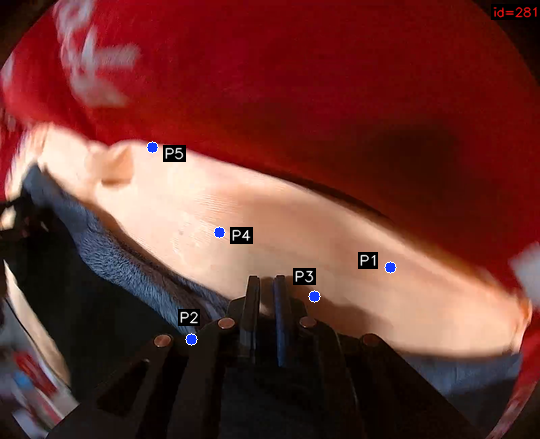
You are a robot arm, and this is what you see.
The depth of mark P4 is 145 millimeters.
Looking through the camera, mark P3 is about 125 millimeters away.
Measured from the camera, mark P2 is 72 millimeters away.
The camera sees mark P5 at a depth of 161 millimeters.
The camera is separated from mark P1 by 124 millimeters.
